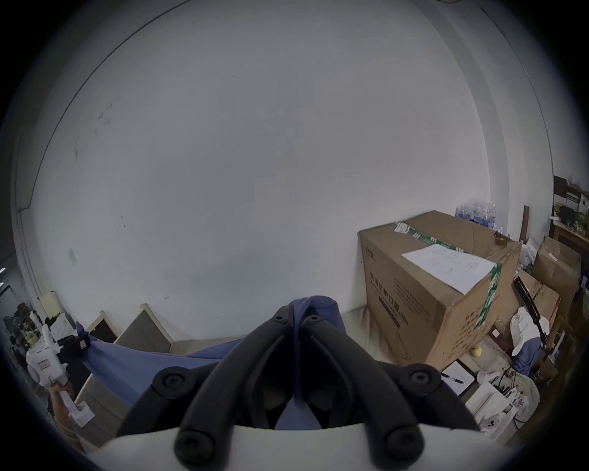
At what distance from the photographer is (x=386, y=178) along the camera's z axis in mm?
803

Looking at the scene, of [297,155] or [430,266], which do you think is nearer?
[430,266]

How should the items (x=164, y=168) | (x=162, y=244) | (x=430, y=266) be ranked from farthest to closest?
1. (x=162, y=244)
2. (x=164, y=168)
3. (x=430, y=266)

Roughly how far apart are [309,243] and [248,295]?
1.506 feet

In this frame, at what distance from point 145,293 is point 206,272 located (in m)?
0.621

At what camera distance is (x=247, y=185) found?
78.3cm

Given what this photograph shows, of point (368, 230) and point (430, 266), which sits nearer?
point (430, 266)

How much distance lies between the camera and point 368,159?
772 mm

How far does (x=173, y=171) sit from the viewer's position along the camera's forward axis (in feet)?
2.382

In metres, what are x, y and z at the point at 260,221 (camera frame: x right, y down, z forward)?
(-0.165, -0.068, 0.838)

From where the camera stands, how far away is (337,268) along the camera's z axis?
94.3 cm

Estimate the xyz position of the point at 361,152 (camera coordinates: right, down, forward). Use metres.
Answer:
(0.333, -0.413, 0.760)

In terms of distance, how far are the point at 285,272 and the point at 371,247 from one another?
0.461 meters

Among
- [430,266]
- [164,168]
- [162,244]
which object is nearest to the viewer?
[430,266]

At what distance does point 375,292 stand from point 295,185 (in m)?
0.678

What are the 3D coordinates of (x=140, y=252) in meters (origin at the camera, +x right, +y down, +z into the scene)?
(-0.980, 0.104, 0.832)

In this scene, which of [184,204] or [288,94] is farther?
[184,204]

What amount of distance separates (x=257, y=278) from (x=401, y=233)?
781mm

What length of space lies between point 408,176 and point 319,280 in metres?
0.777

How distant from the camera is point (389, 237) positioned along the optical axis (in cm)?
73.9

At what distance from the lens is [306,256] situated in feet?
2.983

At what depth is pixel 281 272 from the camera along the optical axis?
3.033ft

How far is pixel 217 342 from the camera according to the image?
3.267 ft
